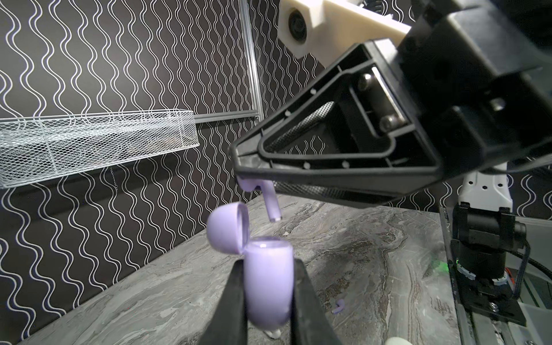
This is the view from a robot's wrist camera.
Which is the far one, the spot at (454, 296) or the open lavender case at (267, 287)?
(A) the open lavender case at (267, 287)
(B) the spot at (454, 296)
(B)

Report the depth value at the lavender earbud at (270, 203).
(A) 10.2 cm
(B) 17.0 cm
(A)

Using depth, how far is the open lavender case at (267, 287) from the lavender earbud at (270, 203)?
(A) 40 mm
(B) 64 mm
(A)

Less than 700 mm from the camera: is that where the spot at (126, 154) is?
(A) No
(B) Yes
(B)

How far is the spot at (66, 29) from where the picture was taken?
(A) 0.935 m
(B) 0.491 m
(B)

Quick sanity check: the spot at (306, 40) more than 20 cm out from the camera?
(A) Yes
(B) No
(B)

